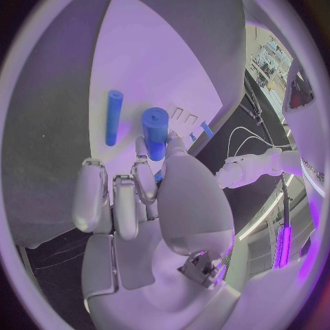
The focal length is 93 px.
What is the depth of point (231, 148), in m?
0.63
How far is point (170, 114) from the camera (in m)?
0.15
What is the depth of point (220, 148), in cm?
68.9
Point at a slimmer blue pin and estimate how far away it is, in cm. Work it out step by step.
Location: (112, 116)
Endpoints: (110, 146), (116, 90)
Size in pixels = √((116 - 110)² + (146 - 90)²) = 56 px
True size ≈ 4.9 cm
Depth = focal length × true size / size in pixels = 93 × 4.9 / 56 = 8.1 cm
